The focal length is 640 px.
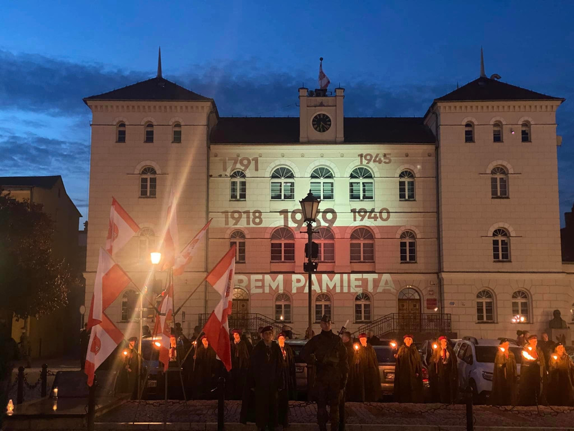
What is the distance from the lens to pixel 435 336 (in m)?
29.9

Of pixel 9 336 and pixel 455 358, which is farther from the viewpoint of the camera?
pixel 455 358

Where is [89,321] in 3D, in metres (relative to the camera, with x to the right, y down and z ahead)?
(-3.57, 1.91, 11.48)

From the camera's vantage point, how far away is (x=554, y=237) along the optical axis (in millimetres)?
32969

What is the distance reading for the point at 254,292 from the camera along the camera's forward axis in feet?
109

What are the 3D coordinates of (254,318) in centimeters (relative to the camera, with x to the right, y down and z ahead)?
(-169, 530, 3272)

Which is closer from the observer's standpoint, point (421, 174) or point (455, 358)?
point (455, 358)

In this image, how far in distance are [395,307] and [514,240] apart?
707 cm

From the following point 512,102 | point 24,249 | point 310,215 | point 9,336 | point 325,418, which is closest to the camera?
point 9,336

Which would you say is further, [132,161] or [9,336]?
[132,161]

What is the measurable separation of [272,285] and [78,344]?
1855 cm

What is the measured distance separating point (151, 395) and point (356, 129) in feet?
77.9

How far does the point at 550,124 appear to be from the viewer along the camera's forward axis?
33531 mm

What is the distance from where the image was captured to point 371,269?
33.4m

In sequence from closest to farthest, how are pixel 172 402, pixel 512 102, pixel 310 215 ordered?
pixel 172 402 → pixel 310 215 → pixel 512 102

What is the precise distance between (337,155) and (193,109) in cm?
802

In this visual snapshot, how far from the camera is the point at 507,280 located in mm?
32625

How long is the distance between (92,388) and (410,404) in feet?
23.5

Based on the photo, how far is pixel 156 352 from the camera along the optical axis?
1634cm

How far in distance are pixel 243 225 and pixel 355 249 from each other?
19.8 ft

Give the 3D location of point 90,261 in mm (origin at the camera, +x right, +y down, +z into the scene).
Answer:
(-10193, 2399, 32969)

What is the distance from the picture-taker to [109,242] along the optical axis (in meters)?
13.5

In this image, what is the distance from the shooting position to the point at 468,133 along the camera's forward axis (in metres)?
33.9
